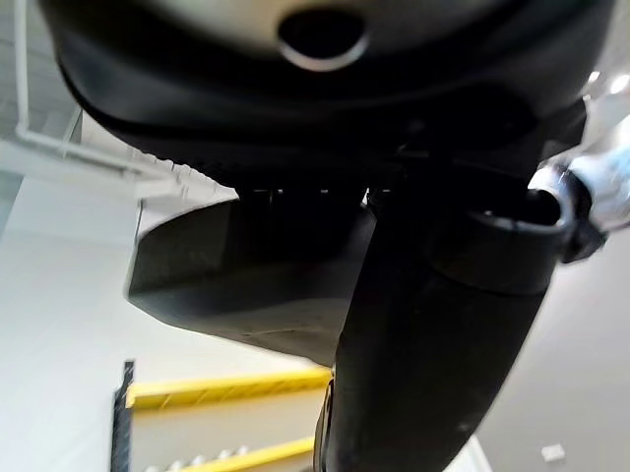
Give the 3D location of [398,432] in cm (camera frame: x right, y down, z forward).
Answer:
(2.2, 5.8, 9.3)

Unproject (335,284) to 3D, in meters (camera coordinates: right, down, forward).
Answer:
(0.002, 0.012, 0.094)

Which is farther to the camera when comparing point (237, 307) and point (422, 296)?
point (237, 307)

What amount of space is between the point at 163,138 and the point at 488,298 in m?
0.08

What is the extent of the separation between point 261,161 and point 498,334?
0.07 m

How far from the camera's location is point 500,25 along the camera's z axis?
0.04 m

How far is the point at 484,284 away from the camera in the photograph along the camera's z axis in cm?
7.3

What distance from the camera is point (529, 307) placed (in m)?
0.07

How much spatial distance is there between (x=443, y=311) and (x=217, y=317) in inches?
3.96

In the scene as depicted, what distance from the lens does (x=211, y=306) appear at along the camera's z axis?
0.13m

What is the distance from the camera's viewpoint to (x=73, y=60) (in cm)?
4.9

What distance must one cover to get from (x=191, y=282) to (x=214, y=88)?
9.2cm

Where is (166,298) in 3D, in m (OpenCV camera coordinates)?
(-0.078, 0.024, 0.143)

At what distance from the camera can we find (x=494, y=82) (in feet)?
0.16

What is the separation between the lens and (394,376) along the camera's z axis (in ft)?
0.27

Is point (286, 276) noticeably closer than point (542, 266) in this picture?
No

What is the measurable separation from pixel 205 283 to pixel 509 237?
11.1 cm

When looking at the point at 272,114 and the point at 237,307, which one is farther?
the point at 237,307

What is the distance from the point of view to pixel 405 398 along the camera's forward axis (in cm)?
8.7

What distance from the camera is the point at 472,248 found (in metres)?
0.07
